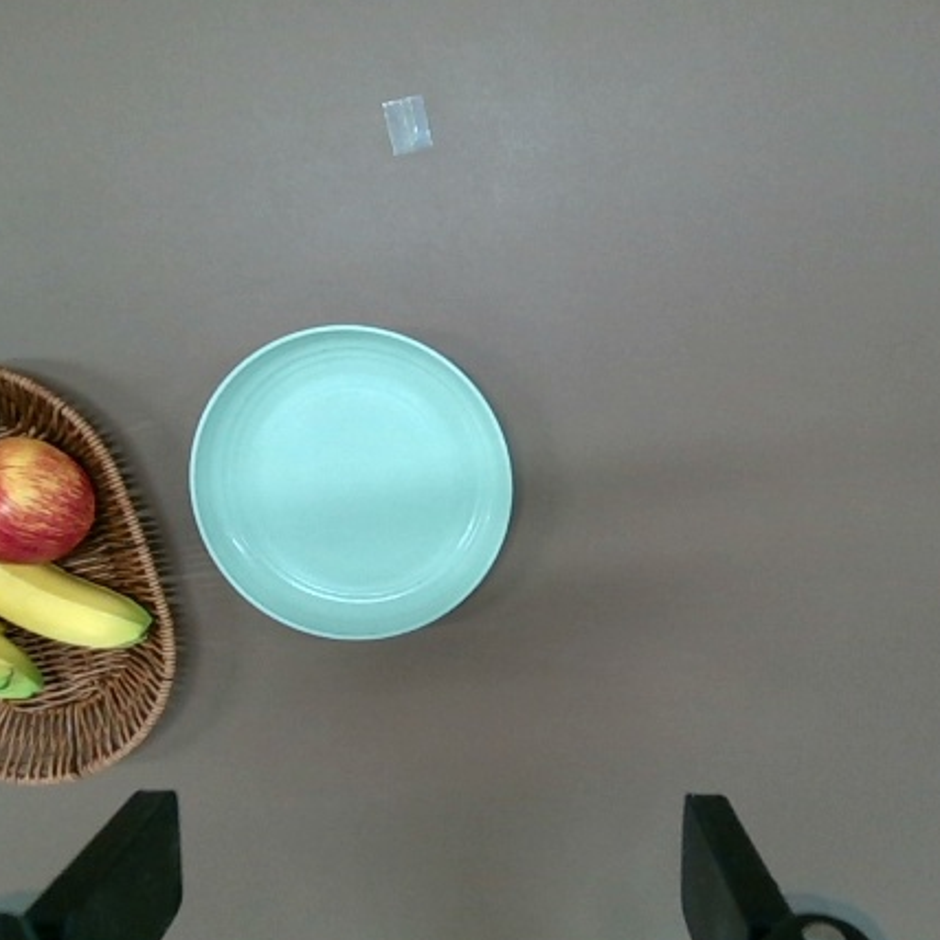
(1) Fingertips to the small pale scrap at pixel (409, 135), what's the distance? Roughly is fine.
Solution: 17 in.
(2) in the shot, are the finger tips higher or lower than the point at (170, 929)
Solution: Higher.
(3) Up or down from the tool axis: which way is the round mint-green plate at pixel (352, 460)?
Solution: Up.
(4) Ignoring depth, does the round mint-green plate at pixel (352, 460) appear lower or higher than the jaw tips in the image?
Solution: Higher.
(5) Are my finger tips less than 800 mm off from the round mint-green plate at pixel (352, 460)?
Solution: Yes.
